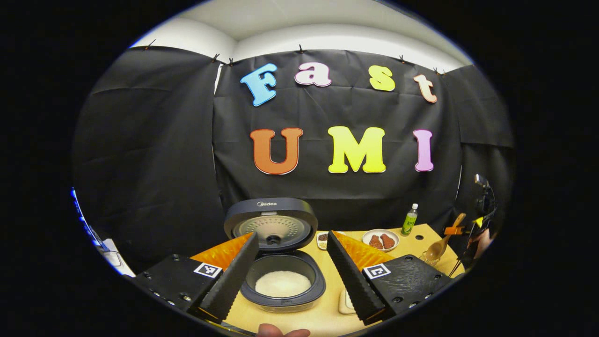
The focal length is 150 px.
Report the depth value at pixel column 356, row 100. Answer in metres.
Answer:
0.796
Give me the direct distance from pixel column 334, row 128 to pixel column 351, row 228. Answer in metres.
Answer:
0.726
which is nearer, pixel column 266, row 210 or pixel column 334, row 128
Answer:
pixel column 266, row 210
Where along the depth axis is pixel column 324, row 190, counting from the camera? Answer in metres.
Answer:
0.870
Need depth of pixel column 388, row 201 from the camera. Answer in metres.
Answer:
0.814
